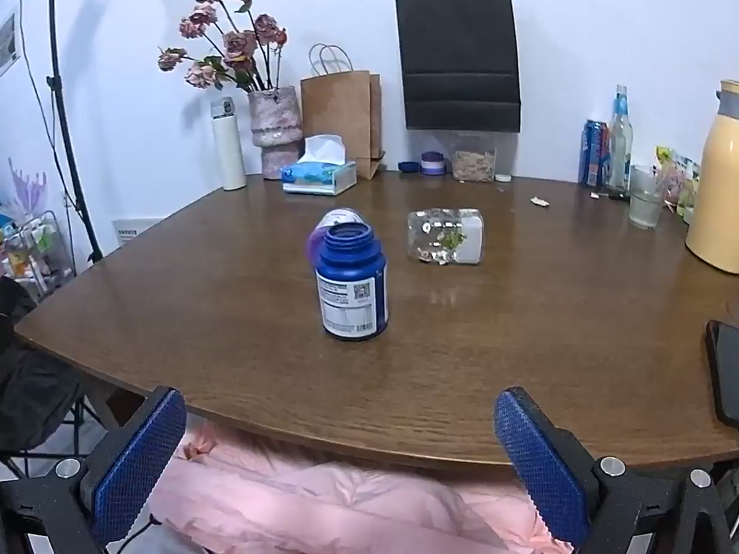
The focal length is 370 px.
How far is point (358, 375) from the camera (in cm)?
29.8
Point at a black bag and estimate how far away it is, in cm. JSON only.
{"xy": [458, 37], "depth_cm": 60.9}
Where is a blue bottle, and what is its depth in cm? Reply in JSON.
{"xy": [351, 268], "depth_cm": 30.8}
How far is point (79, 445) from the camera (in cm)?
99.0
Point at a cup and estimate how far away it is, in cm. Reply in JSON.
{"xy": [646, 192], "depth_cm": 48.2}
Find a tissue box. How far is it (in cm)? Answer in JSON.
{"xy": [303, 175], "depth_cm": 74.9}
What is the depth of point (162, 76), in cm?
97.5
